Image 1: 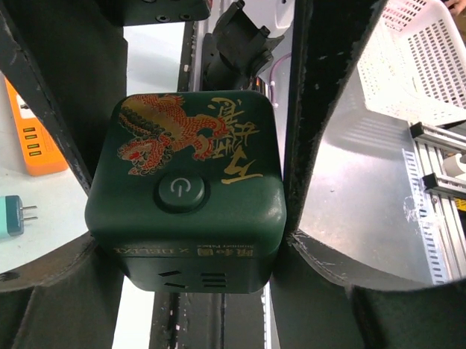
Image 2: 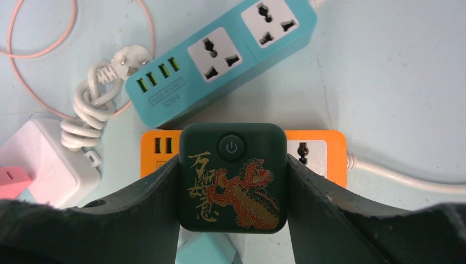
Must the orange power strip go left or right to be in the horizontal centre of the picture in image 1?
right
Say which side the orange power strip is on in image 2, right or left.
left
